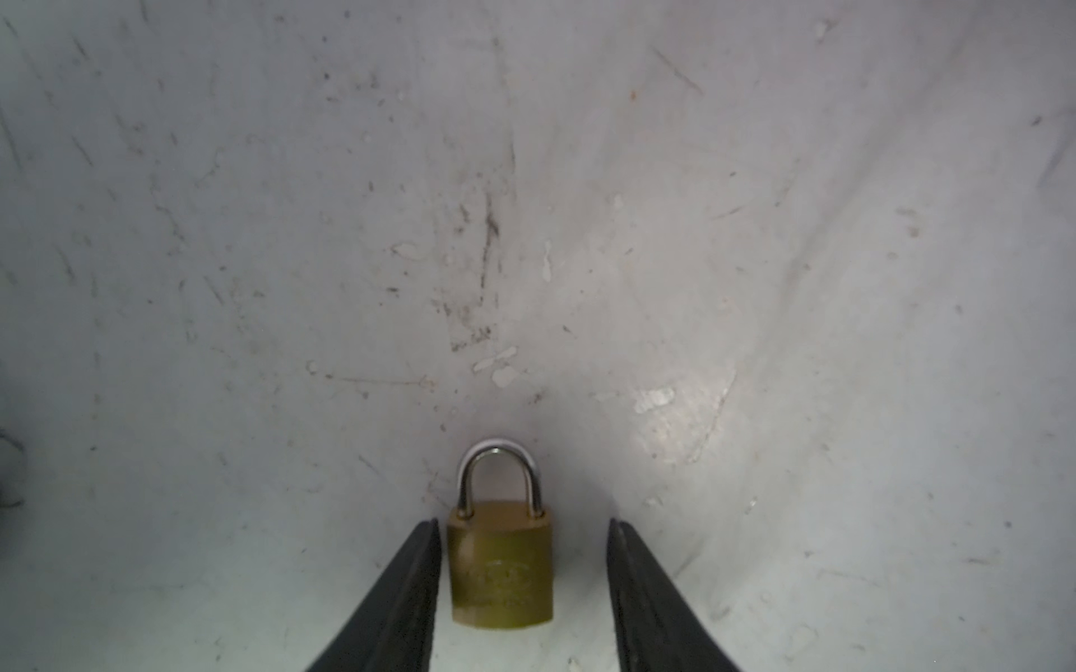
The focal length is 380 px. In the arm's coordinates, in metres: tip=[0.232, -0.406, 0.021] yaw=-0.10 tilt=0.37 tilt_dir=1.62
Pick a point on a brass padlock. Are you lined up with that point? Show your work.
Brass padlock: at (500, 560)
Where the gripper would land: (525, 549)
Offset right in the picture ≈ -0.005 m
Offset up in the picture ≈ 0.001 m
Picture right, in the arm's axes = (cos(yaw), sin(yaw)) = (cos(-0.10), sin(-0.10)) = (0.995, -0.100)
Picture up, in the arm's axes = (-sin(yaw), cos(yaw)) = (0.100, 0.995)
Move = offset right * picture right + offset up * picture up = -0.005 * (0.995, -0.100) + 0.001 * (0.100, 0.995) = (-0.005, 0.001) m
Target = tip + move = (0.232, -0.406) + (-0.005, 0.001) = (0.227, -0.405) m
Distance to move = sqrt((-0.005)^2 + 0.001^2) = 0.005 m
Lined up (within 0.02 m)? 0.005 < 0.02, so yes
